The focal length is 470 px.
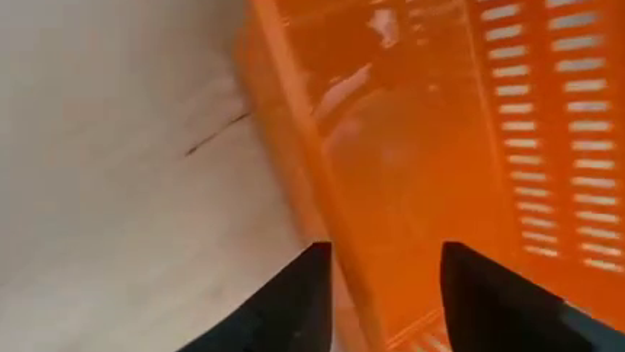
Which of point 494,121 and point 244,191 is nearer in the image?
point 244,191

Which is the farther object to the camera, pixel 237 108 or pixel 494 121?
pixel 494 121

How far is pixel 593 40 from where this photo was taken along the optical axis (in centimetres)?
15.2

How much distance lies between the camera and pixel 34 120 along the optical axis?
0.118m

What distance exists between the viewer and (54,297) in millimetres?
124

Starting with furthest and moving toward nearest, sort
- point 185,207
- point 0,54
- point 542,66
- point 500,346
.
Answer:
point 542,66
point 185,207
point 0,54
point 500,346

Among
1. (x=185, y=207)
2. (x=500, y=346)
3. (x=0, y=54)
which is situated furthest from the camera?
(x=185, y=207)

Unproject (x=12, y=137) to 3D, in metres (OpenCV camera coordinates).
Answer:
(-0.072, -0.009, 0.116)

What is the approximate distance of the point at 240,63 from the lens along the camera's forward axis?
0.459ft

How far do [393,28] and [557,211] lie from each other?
97 millimetres

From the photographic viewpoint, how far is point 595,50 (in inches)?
6.01

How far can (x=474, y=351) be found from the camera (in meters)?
0.079

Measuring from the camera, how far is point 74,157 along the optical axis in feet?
0.403

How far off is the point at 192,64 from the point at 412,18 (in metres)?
0.078

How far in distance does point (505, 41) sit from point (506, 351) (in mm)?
136

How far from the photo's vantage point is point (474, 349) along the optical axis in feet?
0.259

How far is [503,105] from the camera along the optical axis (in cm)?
18.2

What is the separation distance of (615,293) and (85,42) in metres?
0.194

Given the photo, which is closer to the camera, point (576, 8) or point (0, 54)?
point (0, 54)

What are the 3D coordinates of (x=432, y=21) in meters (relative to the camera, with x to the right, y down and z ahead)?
(0.043, -0.055, 0.168)

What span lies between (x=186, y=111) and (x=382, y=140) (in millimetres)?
68

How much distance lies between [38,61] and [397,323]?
14.3 cm

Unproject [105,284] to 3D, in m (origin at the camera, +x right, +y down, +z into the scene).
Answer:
(-0.056, 0.030, 0.130)
